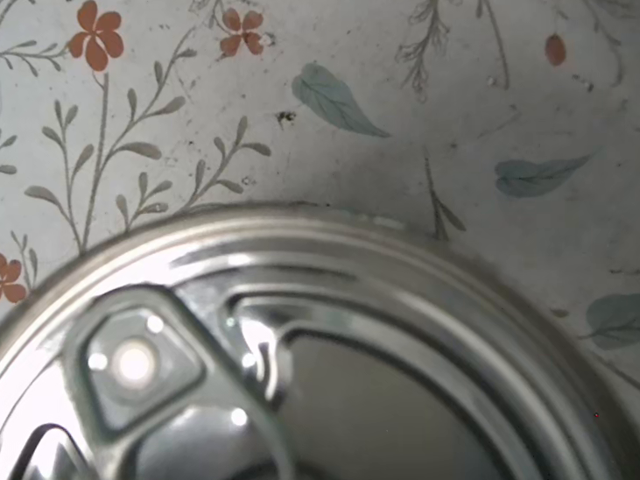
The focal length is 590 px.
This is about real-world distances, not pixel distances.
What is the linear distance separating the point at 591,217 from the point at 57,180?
0.16 meters

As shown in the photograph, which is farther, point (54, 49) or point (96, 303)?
point (54, 49)

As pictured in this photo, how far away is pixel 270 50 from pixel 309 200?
0.143 ft

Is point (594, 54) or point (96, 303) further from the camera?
point (594, 54)

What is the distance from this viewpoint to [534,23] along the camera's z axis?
168mm

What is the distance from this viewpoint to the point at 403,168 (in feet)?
0.56

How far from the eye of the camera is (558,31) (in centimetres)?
16.7

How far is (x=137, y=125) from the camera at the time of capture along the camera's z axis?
0.576 feet

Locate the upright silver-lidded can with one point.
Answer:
[291, 467]

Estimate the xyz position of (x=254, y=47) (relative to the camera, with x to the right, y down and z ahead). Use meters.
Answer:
(-0.020, -0.055, 0.172)

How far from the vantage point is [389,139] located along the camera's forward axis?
0.17 m

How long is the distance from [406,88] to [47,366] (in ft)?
0.43

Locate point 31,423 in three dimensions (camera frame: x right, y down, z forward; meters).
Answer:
(-0.033, 0.019, 0.068)

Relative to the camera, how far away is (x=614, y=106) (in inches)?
6.61

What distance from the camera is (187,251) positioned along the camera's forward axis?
68 mm

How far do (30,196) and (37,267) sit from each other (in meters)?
0.02

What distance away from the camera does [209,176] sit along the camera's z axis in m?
0.17
